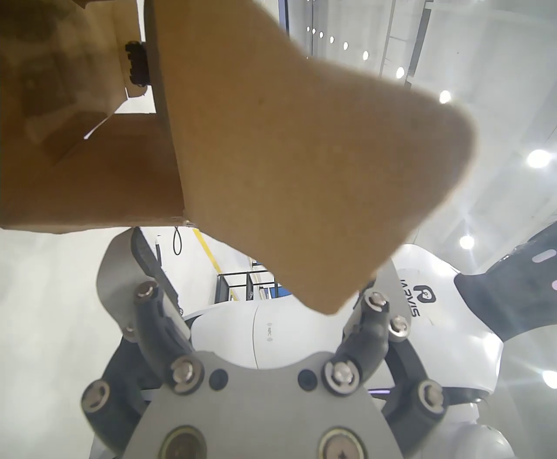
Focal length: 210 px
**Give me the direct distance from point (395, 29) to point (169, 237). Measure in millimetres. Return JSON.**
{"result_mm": 5437}

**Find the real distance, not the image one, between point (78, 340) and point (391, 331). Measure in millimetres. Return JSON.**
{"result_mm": 307}

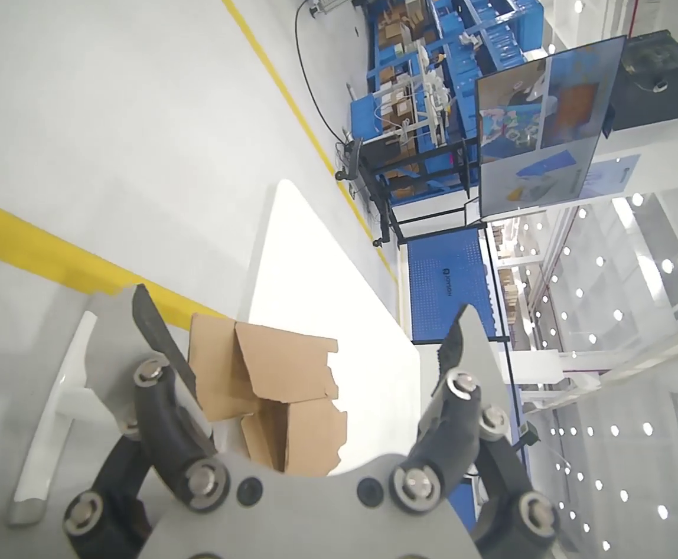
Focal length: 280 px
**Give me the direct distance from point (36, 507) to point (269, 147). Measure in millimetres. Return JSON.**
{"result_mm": 1500}

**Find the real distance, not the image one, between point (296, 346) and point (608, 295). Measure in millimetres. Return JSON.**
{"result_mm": 5811}

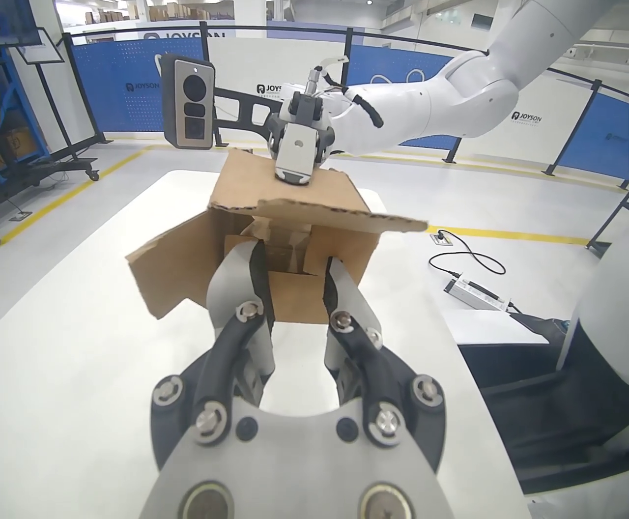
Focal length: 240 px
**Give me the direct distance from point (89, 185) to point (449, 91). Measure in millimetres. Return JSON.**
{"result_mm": 2568}

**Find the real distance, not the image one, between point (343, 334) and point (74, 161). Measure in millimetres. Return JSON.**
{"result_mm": 2826}

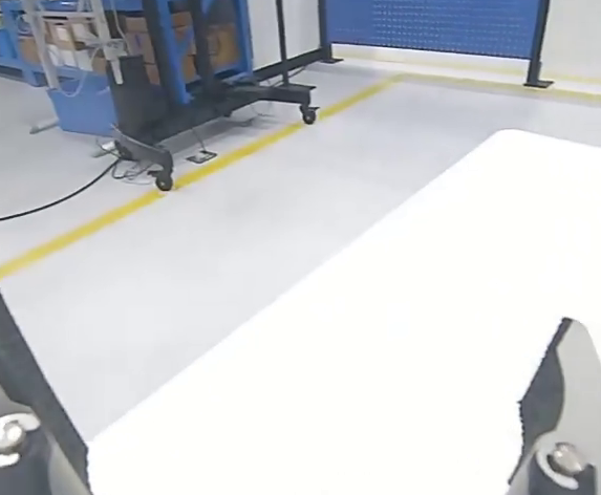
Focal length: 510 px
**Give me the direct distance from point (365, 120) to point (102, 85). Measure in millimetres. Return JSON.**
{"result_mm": 1370}

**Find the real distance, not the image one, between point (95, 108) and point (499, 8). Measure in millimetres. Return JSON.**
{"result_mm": 2330}

